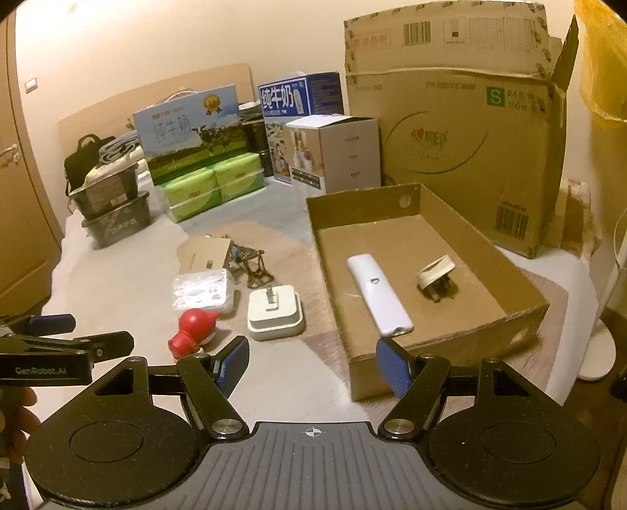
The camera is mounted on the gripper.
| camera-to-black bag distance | 44.9 in |
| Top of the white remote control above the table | 0.8 in |
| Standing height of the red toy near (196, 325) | 1.6 in |
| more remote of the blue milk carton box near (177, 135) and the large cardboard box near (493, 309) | The blue milk carton box |
